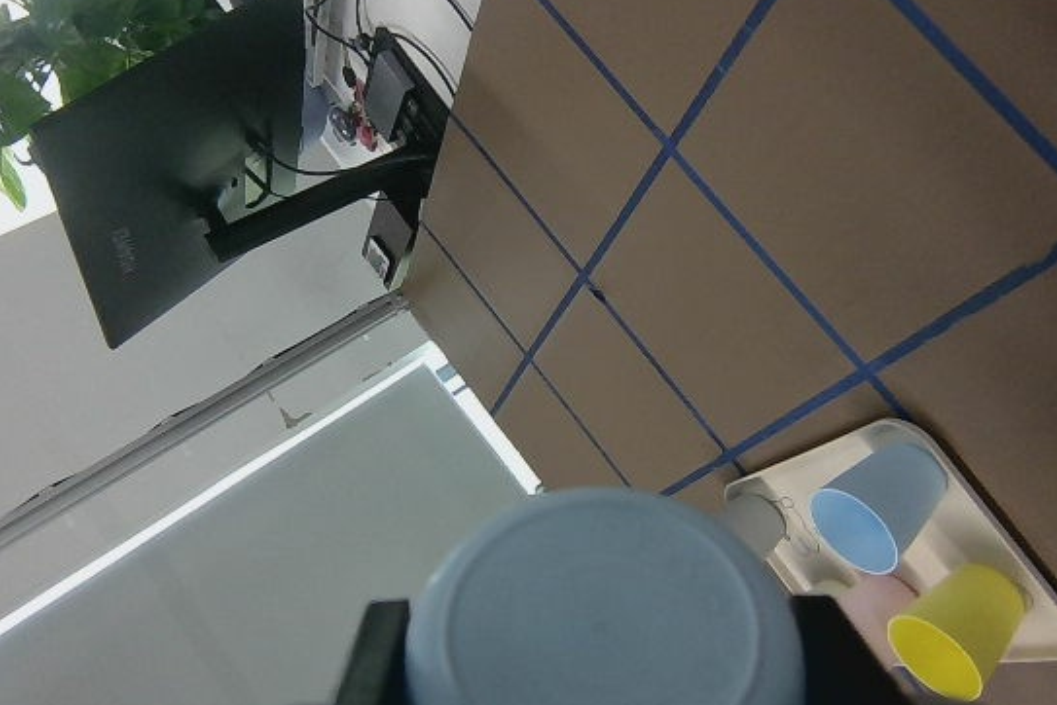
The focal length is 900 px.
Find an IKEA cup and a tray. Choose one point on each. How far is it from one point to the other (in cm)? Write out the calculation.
IKEA cup: at (871, 513), depth ~ 64.3 cm
Tray: at (962, 532), depth ~ 70.3 cm
Gap in the image plane ~ 9.8 cm
Depth gap = 70.3 - 64.3 = 6.0 cm
Total distance = sqrt(gap in the image plane**2 + depth gap**2) = sqrt(9.8**2 + 6.0**2) = 11.5 cm
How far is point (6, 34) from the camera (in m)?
2.451
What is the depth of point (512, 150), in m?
0.937
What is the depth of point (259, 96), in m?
1.029
